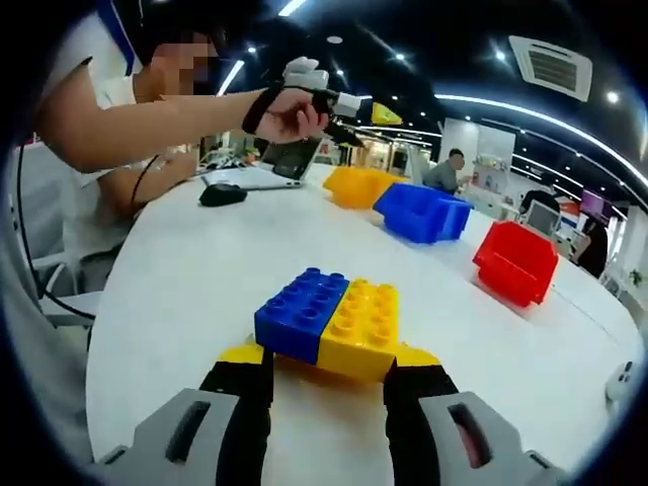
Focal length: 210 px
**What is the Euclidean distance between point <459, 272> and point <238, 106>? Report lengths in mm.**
377

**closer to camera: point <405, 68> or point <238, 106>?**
point <238, 106>

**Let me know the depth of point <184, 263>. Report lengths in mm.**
187

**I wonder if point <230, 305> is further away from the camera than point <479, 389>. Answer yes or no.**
Yes

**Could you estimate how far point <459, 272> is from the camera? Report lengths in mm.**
249

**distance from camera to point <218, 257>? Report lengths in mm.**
208

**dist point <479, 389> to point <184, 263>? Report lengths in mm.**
283

